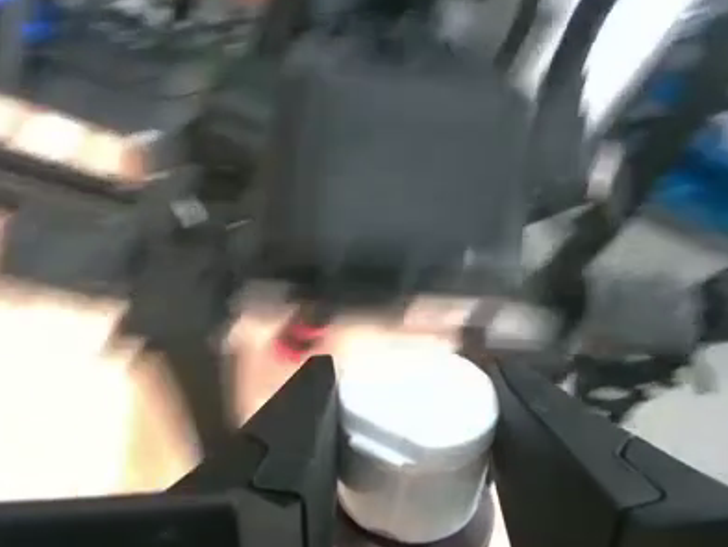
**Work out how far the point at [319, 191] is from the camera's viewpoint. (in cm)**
11.0

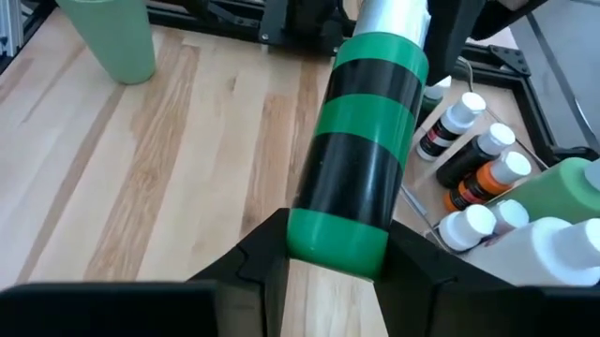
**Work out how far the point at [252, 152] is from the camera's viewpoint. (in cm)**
37.2

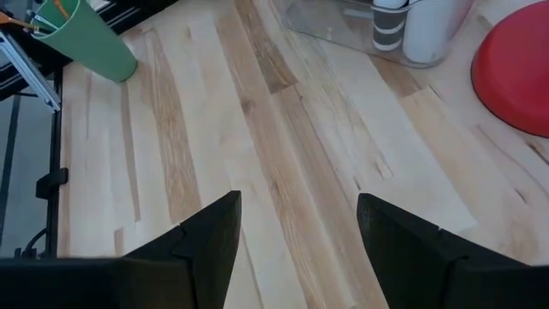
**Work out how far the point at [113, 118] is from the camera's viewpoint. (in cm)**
45.3

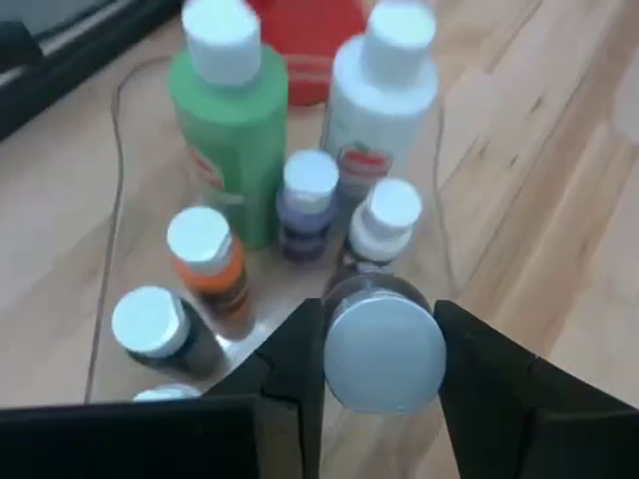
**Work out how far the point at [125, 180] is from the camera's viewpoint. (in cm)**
31.8

